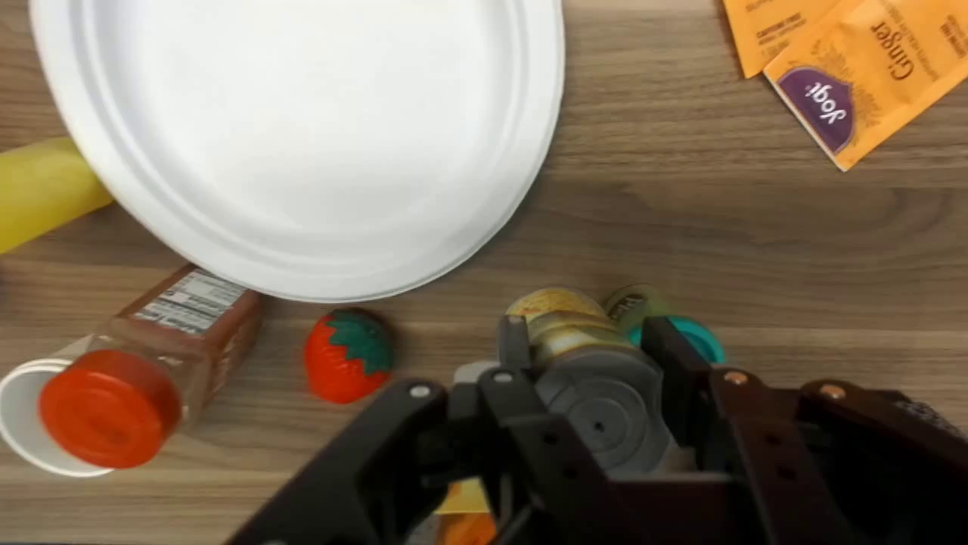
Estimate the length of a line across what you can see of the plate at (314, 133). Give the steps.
Real span ~ 20.5 cm
Opposite edges: (82, 151), (546, 151)
Apparent span = 546 - 82 = 464 px
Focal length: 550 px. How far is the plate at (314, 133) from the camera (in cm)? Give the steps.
Distance from the camera = focal length * real span / apparent span = 550 * 20.5 / 464 = 24.3 cm
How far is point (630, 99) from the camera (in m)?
0.252
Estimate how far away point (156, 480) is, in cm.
34.8
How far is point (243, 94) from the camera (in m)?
0.253
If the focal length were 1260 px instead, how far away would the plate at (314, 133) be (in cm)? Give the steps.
Distance from the camera = focal length * real span / apparent span = 1260 * 20.5 / 464 = 55.7 cm
